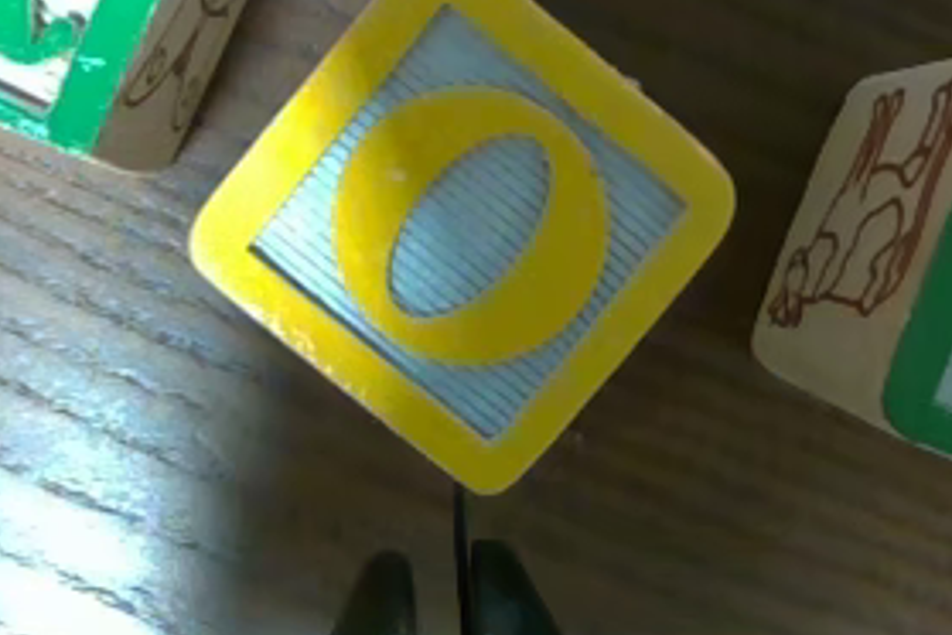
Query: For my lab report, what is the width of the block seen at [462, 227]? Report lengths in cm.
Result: I'd estimate 3.0 cm.
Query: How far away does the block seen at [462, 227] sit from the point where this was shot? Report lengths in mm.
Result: Around 79 mm.
